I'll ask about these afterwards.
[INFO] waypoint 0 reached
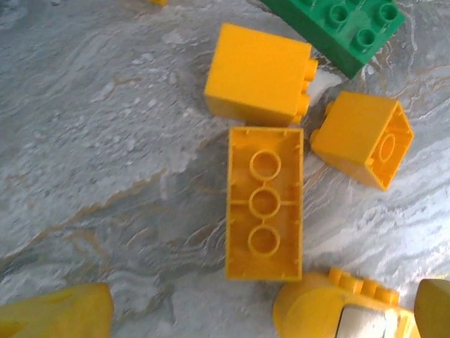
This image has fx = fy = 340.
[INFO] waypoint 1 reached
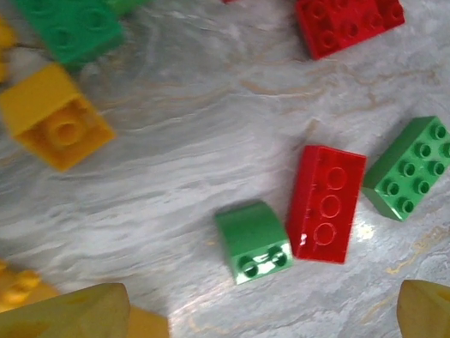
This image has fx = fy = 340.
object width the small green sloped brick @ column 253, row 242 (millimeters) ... 33
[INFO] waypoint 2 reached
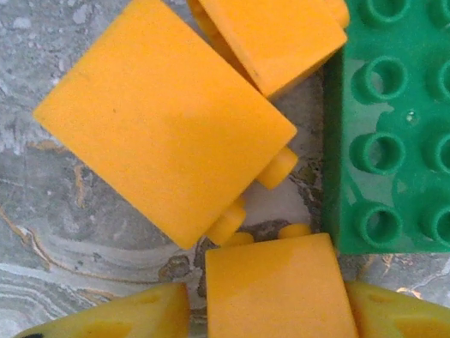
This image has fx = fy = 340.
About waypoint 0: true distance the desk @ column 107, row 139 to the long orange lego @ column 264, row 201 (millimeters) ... 83
